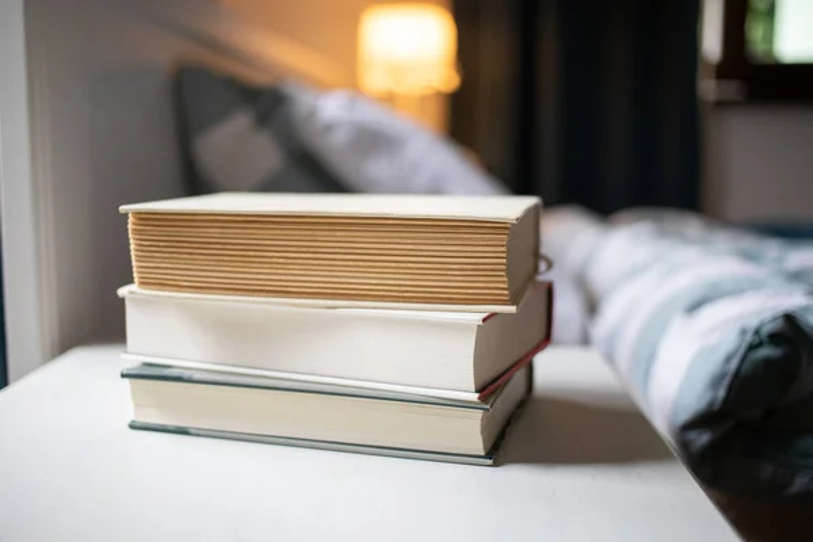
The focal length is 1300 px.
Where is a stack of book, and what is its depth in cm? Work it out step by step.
Pixel: (335, 320)
Endpoints: (128, 316), (546, 324)
Span in the image = √((546 − 128)² + (324 − 316)²) = 418 px
True span ≈ 22.4 cm
Depth = focal length × true span / span in the image = 1300 × 22.4 / 418 = 69.7 cm
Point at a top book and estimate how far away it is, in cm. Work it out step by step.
Pixel: (340, 245)
Endpoints: (133, 241), (535, 249)
Span in the image = √((535 − 133)² + (249 − 241)²) = 402 px
True span ≈ 21.4 cm
Depth = focal length × true span / span in the image = 1300 × 21.4 / 402 = 69.2 cm
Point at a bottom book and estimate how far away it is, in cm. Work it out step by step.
Pixel: (325, 413)
Endpoints: (134, 401), (504, 430)
Span in the image = √((504 − 134)² + (430 − 401)²) = 371 px
True span ≈ 20.2 cm
Depth = focal length × true span / span in the image = 1300 × 20.2 / 371 = 70.8 cm
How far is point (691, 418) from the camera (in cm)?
77.3
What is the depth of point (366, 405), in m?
0.698
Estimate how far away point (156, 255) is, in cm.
71.6
